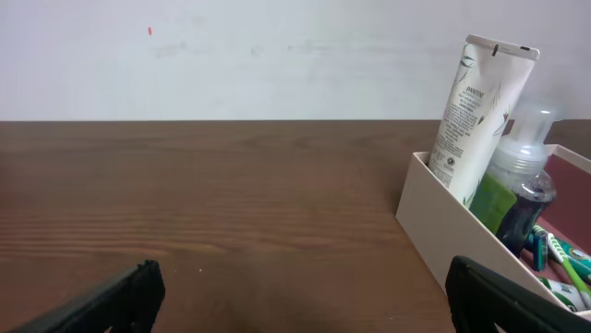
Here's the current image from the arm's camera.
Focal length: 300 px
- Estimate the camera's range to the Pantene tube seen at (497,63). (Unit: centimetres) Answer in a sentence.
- The camera is separated from the Pantene tube seen at (497,63) by 23.8 cm.
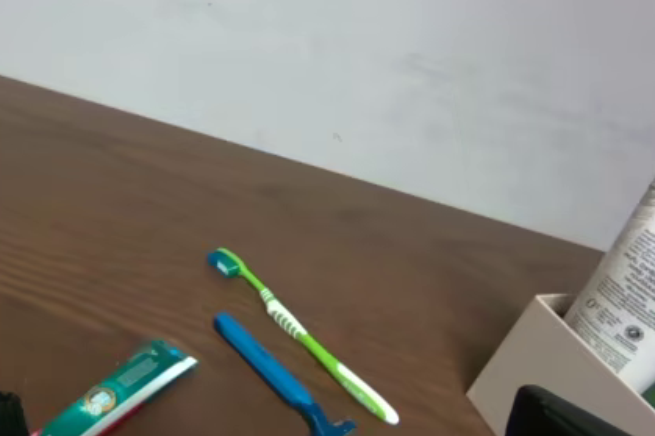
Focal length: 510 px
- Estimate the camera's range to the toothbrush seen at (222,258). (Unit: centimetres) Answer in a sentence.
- The camera is separated from the toothbrush by 40.0 cm.
